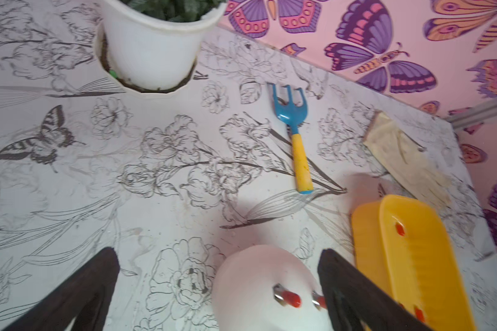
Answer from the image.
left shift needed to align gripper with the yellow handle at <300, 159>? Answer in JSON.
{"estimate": false}
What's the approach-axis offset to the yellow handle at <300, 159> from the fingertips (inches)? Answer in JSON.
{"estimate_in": 10}
